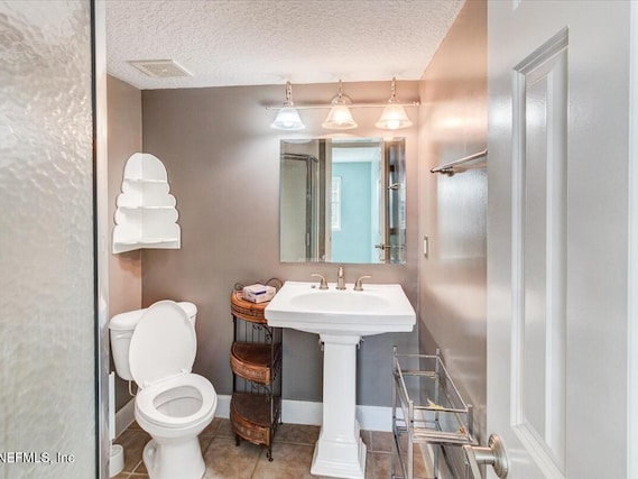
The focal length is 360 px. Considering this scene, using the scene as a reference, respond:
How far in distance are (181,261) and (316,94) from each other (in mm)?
1436

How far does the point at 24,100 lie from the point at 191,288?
2.05 metres

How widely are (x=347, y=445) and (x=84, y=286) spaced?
1738mm

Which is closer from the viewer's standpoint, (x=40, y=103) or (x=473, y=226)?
(x=40, y=103)

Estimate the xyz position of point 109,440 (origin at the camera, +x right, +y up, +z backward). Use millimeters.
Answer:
(-400, -383, -667)

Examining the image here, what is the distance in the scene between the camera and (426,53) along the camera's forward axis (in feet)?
6.16

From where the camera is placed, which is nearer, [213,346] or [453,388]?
[453,388]

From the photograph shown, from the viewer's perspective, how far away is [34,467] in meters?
0.50

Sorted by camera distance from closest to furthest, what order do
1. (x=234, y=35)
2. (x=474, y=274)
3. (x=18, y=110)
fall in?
(x=18, y=110), (x=474, y=274), (x=234, y=35)

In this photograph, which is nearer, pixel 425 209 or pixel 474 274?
pixel 474 274

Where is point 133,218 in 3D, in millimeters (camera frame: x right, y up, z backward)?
(-1203, 139, -2274)

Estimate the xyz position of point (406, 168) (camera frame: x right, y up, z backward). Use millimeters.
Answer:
(556, 451, -2282)

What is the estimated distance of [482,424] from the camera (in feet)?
3.82

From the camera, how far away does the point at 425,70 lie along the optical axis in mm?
2076

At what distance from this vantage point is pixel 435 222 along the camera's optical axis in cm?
187

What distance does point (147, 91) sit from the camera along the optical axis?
7.79 ft

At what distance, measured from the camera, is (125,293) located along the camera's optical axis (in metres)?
2.25

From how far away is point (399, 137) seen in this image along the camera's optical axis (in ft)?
7.50

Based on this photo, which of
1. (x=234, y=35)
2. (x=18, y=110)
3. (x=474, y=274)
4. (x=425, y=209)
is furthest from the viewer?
(x=425, y=209)

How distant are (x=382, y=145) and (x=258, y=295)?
1.23m

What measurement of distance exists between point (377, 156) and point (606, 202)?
78.1 inches

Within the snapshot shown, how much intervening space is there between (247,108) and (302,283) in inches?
47.5

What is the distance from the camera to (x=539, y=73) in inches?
21.2
